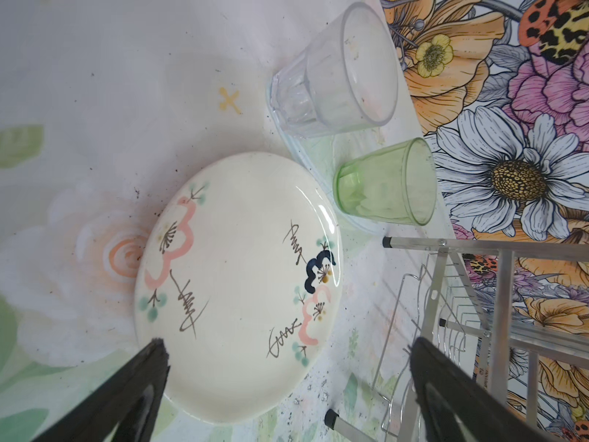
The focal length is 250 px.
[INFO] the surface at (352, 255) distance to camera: 0.329 metres.
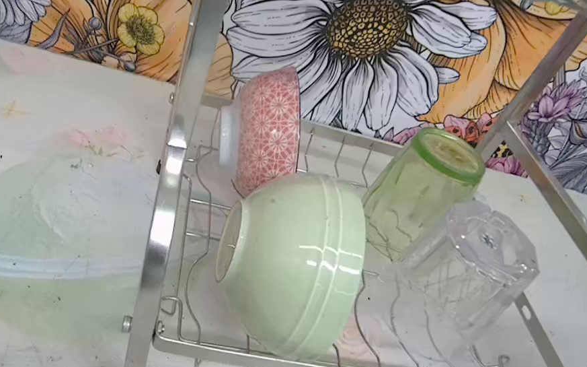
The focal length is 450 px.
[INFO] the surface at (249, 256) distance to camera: 0.256 metres.
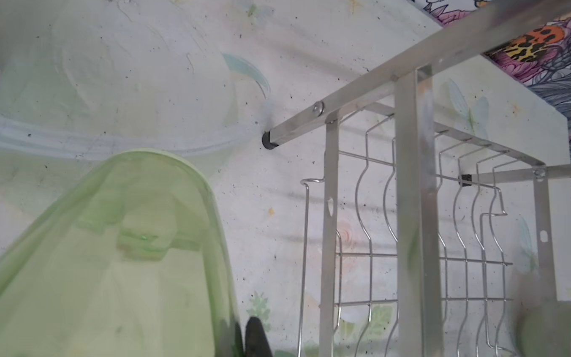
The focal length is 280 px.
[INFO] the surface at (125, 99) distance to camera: 0.203 metres.
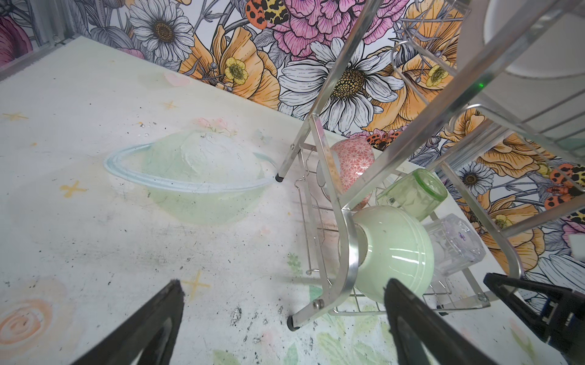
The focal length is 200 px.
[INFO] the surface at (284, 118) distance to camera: 0.563 metres.
